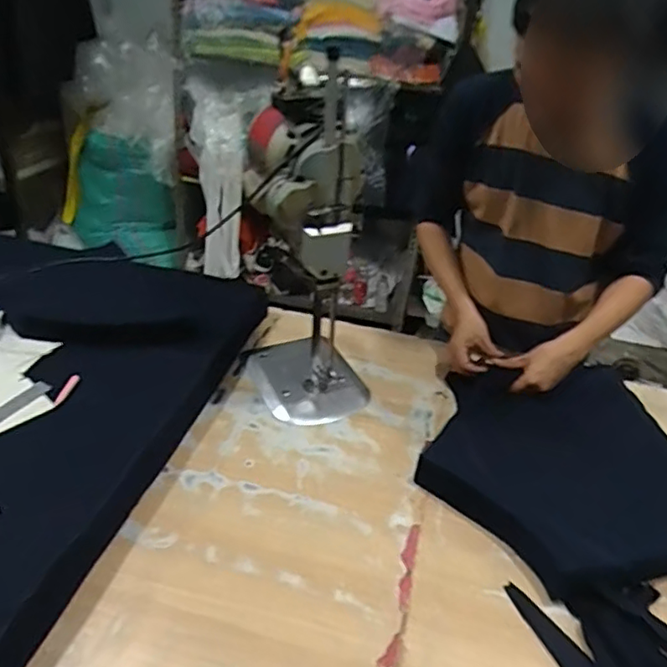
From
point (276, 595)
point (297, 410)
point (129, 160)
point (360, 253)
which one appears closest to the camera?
point (276, 595)

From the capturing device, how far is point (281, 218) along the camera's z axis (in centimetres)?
94.5

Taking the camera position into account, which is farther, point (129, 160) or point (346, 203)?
point (129, 160)

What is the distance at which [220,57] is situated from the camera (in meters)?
2.323

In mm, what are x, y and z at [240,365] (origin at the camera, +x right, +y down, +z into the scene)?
(-179, 62, 1153)

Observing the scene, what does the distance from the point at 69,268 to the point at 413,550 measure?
0.707 meters

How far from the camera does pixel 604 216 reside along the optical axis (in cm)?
109.9

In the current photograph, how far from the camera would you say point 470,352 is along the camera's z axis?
1154 mm

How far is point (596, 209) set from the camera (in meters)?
1.096

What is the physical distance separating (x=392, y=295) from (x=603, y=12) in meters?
1.444

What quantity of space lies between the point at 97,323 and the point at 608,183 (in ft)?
3.075

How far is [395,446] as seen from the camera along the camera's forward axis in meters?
1.026

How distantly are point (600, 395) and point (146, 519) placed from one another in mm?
824

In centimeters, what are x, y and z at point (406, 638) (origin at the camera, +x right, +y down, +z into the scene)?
(9.0, 37.7, 74.2)

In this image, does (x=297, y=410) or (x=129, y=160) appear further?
(x=129, y=160)

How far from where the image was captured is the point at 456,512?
90.9cm

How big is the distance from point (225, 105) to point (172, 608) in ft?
7.038

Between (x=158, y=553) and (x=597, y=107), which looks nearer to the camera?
(x=158, y=553)

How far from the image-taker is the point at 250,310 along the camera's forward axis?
125.5 centimetres

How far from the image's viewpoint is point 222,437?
100.5 centimetres

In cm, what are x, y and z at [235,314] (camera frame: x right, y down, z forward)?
(-19.6, -3.8, 119.9)

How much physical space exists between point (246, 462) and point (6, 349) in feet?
1.483

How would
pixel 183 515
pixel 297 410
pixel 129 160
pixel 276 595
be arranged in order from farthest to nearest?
pixel 129 160 → pixel 297 410 → pixel 183 515 → pixel 276 595
